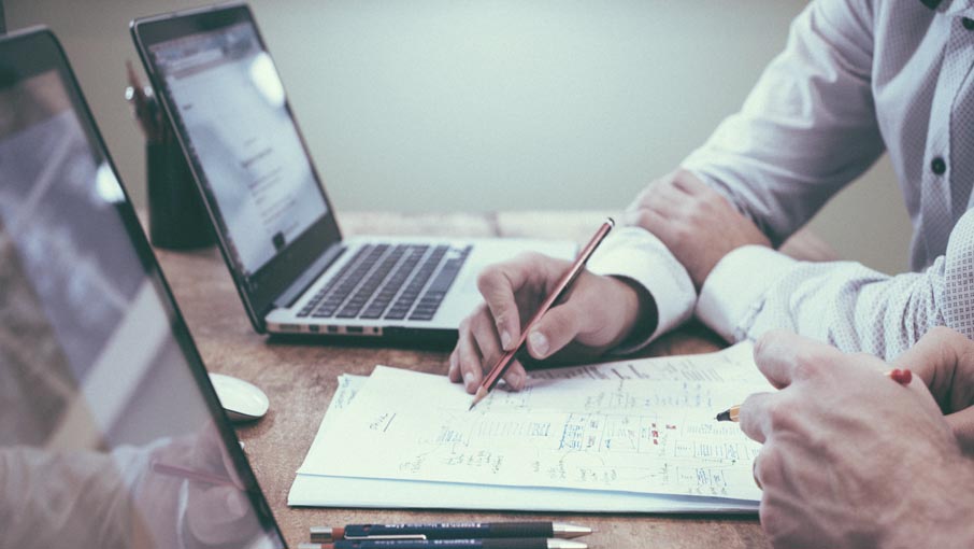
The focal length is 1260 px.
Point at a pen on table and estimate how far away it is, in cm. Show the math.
Position in the image: (448, 532)
Edges: (311, 534), (590, 530)
Size in pixels = √((590 − 311)² + (534 − 530)²) = 279 px
Physical size ≈ 13.9 cm
Distance = focal length × physical size / size in pixels = 1260 × 13.9 / 279 = 62.8 cm
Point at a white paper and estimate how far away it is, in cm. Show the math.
Position in the image: (541, 439)
Edges: (309, 452), (757, 446)
Size in pixels = √((757 − 309)² + (452 − 446)²) = 448 px
Physical size ≈ 25.1 cm
Distance = focal length × physical size / size in pixels = 1260 × 25.1 / 448 = 70.6 cm
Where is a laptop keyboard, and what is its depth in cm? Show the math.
Position in the image: (388, 283)
Edges: (298, 313), (466, 259)
Size in pixels = √((466 − 298)² + (313 − 259)²) = 176 px
Physical size ≈ 13.1 cm
Distance = focal length × physical size / size in pixels = 1260 × 13.1 / 176 = 93.8 cm
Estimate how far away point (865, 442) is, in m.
0.617
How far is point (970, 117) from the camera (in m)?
0.938
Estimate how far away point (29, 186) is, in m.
0.530
